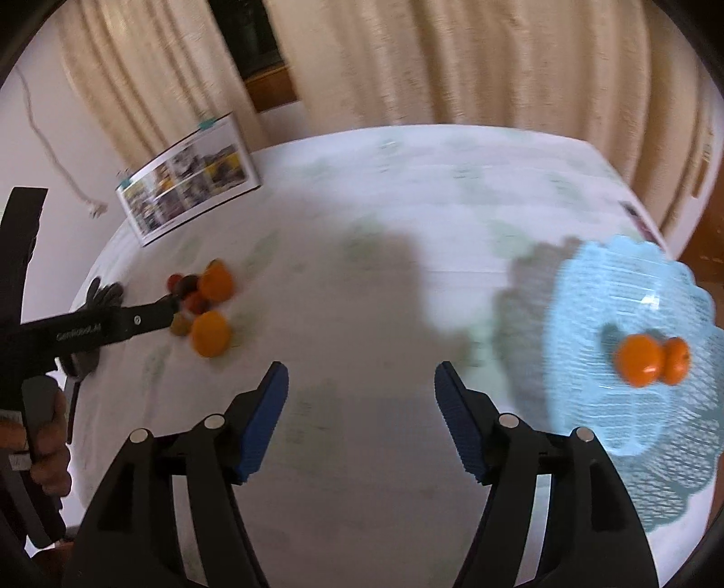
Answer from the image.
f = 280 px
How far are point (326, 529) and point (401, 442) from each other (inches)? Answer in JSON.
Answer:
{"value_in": 3.2}
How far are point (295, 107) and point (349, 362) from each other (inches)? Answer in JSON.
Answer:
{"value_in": 30.1}
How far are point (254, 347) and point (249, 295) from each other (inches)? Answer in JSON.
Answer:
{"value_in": 2.6}
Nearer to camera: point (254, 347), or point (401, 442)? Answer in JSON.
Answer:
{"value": "point (401, 442)"}
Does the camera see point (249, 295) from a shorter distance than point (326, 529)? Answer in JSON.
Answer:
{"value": false}
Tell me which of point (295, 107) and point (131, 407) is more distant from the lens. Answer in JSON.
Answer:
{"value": "point (295, 107)"}
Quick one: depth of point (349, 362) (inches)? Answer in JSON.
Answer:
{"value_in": 8.1}
